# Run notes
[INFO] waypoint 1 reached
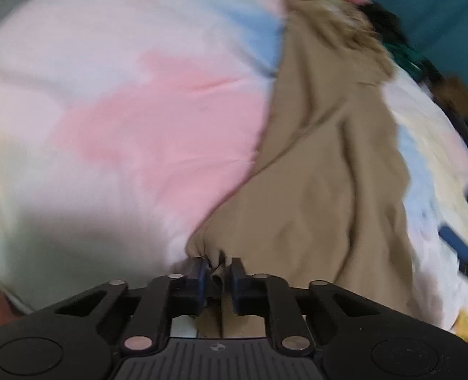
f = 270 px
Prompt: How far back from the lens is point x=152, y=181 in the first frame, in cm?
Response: 17.7 centimeters.

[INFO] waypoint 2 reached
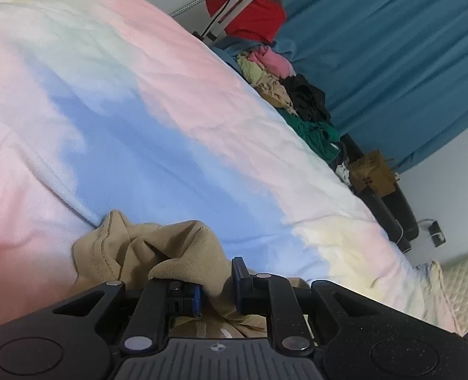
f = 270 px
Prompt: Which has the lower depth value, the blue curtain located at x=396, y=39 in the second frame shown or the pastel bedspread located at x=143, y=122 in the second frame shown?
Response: It looks like the pastel bedspread is nearer.

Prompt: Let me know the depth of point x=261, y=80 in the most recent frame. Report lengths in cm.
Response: Around 124.1 centimeters.

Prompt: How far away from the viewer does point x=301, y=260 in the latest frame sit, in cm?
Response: Roughly 40.4 centimeters from the viewpoint.

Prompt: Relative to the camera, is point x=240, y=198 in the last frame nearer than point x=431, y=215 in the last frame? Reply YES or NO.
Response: YES

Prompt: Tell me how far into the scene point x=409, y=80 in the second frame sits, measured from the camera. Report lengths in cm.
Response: Its depth is about 140.5 centimeters.

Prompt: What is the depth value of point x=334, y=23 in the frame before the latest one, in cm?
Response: Close to 37.6 centimeters.

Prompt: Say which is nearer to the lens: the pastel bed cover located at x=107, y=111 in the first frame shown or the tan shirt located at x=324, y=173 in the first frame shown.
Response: It looks like the pastel bed cover is nearer.

